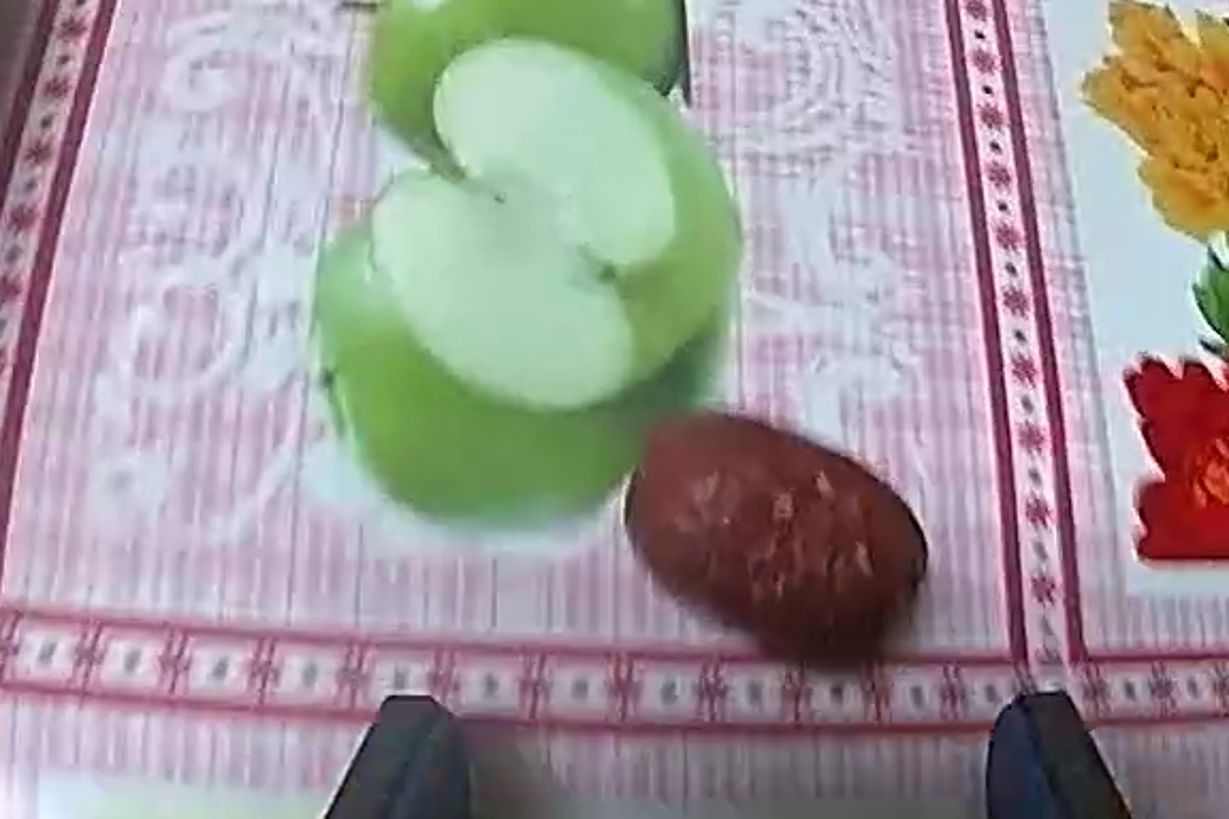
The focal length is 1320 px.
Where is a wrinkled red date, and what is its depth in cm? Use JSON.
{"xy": [771, 534], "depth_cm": 12.9}
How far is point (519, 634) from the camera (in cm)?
13.6
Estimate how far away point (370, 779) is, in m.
0.105
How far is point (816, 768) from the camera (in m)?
0.138
